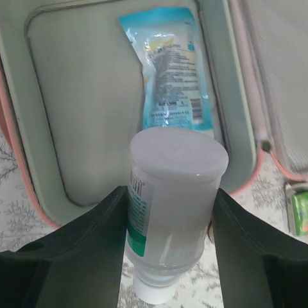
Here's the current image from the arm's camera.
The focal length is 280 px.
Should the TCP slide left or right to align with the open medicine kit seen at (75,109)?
left
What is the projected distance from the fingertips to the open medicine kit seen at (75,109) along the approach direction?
approx. 17.0 cm
